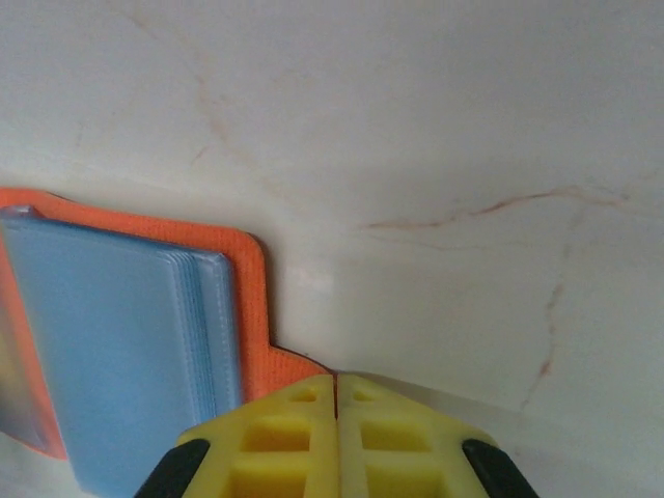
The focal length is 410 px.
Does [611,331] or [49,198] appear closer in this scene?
[611,331]

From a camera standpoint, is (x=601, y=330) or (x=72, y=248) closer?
(x=601, y=330)

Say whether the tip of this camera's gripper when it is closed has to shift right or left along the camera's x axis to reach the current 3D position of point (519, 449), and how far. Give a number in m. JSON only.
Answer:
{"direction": "right", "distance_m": 0.040}

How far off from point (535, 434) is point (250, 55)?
0.315 feet

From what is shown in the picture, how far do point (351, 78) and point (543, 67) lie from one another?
31mm

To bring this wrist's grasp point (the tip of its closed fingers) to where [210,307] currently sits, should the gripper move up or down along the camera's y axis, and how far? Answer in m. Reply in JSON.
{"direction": "up", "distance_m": 0.021}

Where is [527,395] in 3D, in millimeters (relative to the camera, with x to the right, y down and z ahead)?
(40, 30, 83)

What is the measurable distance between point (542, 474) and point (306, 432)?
0.184 feet

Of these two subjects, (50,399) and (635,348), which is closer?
(635,348)

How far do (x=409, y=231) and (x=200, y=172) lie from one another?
47 mm

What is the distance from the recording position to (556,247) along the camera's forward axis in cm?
7.1

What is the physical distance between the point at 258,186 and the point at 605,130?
62 millimetres

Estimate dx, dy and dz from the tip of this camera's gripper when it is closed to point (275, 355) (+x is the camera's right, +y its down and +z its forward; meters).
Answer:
(-0.014, -0.008, 0.003)

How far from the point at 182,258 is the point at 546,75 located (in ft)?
0.247

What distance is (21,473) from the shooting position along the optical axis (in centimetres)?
18.1

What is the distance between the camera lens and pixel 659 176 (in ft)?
0.203

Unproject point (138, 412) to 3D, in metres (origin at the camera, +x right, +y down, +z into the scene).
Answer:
(-0.052, 0.045, 0.111)

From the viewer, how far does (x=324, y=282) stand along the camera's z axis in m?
0.089

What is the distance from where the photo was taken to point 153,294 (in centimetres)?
9.2

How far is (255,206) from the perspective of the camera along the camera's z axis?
0.088m

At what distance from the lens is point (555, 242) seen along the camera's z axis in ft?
0.231

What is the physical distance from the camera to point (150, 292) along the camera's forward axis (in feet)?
0.303

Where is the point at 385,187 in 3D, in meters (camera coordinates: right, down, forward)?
(0.010, -0.012, 0.077)

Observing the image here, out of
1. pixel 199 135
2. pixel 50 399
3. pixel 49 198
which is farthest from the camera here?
pixel 50 399

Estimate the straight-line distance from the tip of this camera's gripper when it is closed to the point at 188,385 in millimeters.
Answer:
36

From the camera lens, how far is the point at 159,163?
3.65 inches

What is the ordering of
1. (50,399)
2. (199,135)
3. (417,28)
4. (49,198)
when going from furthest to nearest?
(50,399), (49,198), (199,135), (417,28)
